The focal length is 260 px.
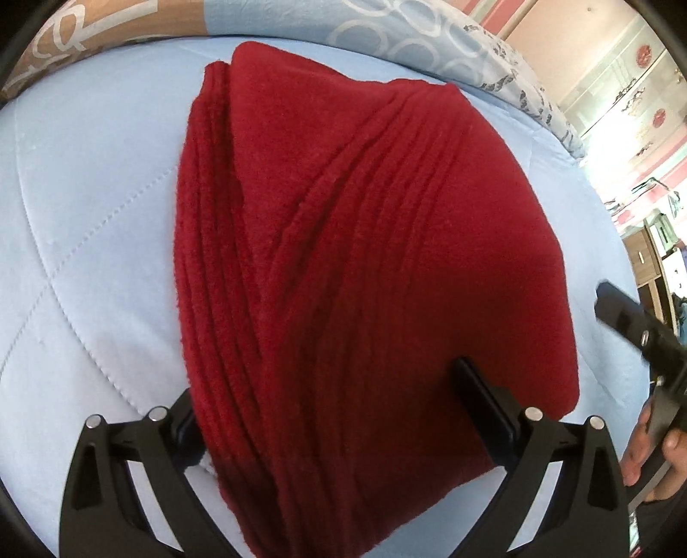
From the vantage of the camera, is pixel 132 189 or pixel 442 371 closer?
pixel 442 371

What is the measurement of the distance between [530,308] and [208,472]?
17.1 cm

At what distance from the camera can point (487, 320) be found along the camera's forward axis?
0.103 meters

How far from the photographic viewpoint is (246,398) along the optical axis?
0.068 m

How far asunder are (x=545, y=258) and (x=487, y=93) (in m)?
0.495

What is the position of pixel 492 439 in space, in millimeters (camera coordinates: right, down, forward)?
(48, 51, 64)

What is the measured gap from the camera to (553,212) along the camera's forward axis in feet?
0.986

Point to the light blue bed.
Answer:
[86,214]

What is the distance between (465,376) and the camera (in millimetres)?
88

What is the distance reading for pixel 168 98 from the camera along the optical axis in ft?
0.503

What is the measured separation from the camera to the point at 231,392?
68 mm

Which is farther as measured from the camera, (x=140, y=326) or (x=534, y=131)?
(x=534, y=131)

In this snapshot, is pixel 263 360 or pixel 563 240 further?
pixel 563 240

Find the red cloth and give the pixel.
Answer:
(365, 257)

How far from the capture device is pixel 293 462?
0.213 ft

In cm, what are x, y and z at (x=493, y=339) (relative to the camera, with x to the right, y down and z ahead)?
(6.6, 2.6, 10.2)

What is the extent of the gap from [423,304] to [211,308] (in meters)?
0.073

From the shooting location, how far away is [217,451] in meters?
0.061
